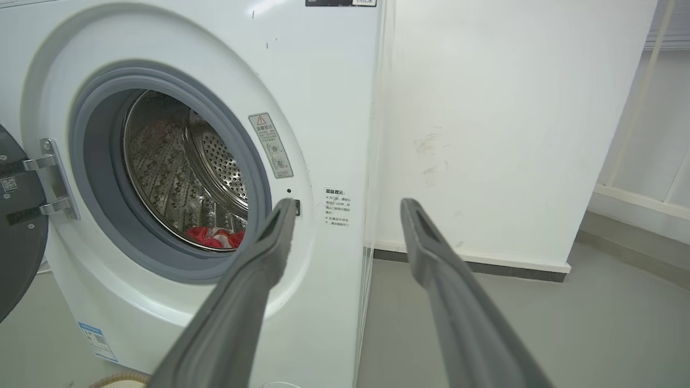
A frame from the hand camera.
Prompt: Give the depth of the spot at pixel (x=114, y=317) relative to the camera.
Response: 51.1 centimetres

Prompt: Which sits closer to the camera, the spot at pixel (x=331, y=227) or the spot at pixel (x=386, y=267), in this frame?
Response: The spot at pixel (x=331, y=227)

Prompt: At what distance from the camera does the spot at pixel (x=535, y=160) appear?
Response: 81.9 centimetres

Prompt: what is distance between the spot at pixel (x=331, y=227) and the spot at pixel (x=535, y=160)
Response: 79.2 centimetres

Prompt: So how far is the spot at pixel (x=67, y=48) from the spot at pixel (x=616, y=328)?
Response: 137.3 centimetres

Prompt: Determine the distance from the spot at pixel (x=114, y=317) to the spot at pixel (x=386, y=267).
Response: 79.9 centimetres

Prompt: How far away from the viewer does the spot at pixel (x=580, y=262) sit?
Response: 103.7 centimetres

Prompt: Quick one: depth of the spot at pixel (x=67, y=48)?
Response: 33.7 centimetres

